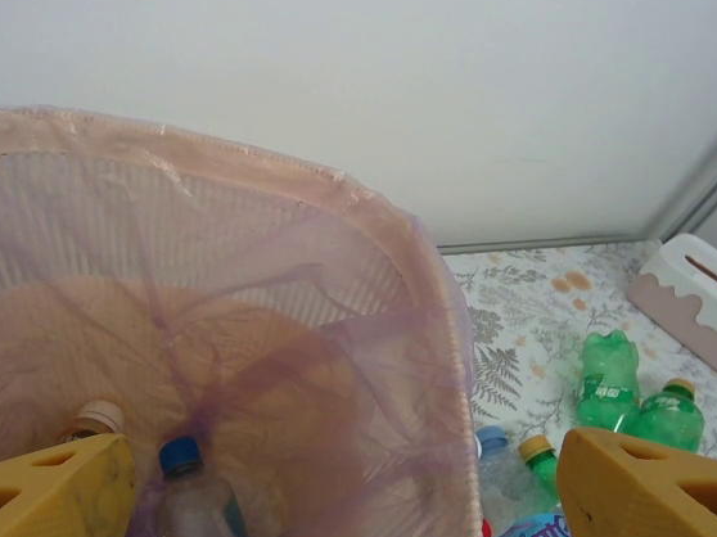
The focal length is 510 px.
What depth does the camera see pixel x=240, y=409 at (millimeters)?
375 mm

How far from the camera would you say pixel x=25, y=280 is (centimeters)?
27 cm

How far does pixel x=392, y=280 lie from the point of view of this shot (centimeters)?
25 cm

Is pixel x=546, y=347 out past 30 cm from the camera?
yes

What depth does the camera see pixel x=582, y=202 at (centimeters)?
86 cm

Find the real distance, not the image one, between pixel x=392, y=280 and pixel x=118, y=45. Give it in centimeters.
36 cm

